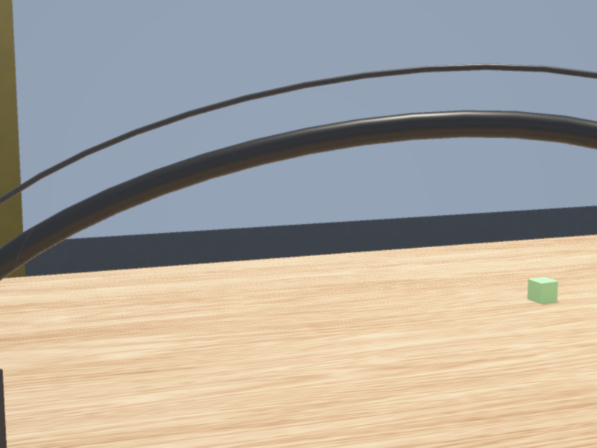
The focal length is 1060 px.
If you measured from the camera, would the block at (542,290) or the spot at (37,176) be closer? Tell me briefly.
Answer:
The spot at (37,176) is closer to the camera.
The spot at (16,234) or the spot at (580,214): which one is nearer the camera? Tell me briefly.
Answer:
Closer: the spot at (16,234)
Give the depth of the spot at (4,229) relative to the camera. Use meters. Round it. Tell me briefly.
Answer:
I'd say 2.4 m.
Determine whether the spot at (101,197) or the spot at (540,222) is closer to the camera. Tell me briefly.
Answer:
It looks like the spot at (101,197) is nearer.
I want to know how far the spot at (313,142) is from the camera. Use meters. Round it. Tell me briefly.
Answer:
Looks like 0.5 m.
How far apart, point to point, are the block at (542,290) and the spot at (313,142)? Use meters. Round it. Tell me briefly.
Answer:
roughly 0.4 m
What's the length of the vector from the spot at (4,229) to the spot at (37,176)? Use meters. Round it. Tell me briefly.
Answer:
Estimated: 1.9 m.
